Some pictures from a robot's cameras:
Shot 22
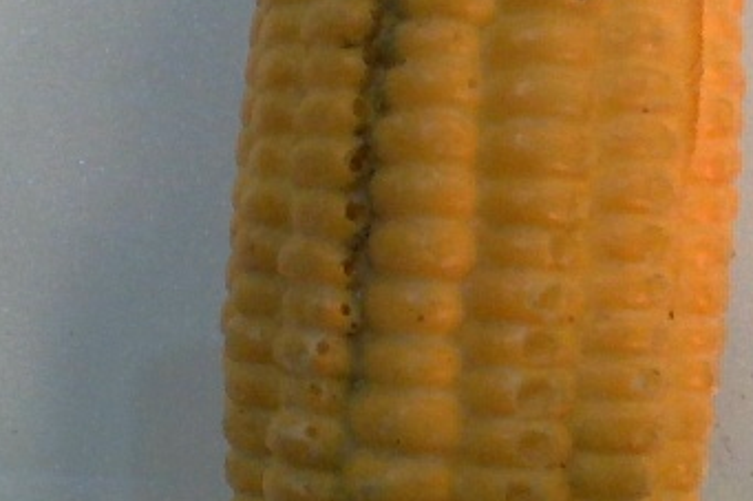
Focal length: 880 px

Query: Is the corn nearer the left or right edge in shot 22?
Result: right
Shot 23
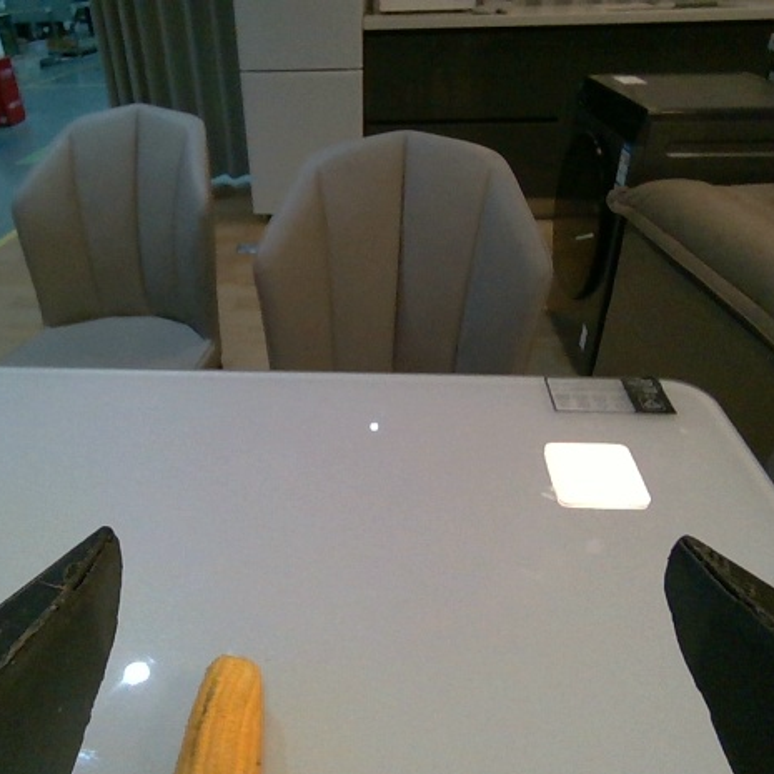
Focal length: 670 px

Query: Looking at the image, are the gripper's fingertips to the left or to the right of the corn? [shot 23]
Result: right
